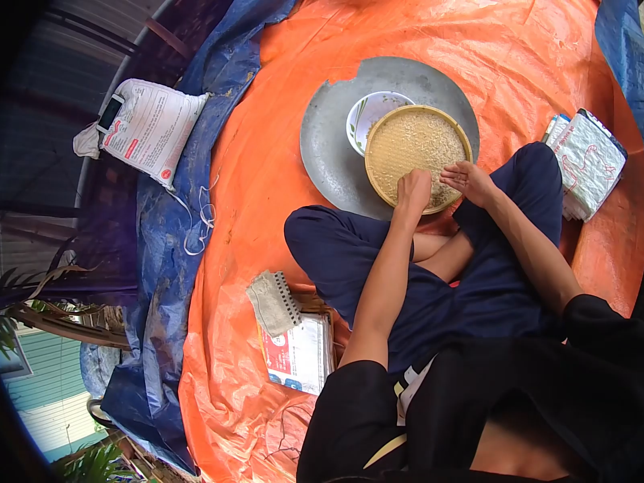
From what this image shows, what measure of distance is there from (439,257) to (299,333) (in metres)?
0.419

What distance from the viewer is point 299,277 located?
72.2 cm

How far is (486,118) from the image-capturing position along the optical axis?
0.519 meters

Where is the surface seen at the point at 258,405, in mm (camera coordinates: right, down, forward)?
(-274, 649, 809)

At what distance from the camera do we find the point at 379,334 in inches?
14.04

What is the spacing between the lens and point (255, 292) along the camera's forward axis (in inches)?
28.28

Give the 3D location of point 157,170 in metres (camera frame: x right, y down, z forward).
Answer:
(-0.697, -0.283, 0.836)

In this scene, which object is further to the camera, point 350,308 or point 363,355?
point 350,308

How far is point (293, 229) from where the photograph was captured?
1.766 feet

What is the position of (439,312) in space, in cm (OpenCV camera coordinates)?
(20.5, 12.9, 39.2)

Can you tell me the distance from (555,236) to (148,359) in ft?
4.586

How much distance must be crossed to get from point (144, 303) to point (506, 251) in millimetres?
1384

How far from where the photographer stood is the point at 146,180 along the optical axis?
0.877 metres

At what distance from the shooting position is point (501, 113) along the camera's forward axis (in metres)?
0.490

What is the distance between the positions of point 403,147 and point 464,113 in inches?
8.82

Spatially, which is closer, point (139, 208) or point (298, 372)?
point (298, 372)

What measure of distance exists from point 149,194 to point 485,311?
4.066ft

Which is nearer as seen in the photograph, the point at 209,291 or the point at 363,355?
the point at 363,355

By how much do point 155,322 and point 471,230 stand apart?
44.23 inches

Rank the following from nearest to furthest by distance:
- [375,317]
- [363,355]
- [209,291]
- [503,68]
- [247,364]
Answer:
1. [363,355]
2. [375,317]
3. [503,68]
4. [247,364]
5. [209,291]

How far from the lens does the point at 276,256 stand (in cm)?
73.5

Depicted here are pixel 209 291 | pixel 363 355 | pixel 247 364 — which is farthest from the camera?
pixel 209 291

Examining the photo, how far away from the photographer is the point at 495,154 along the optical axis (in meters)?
0.531
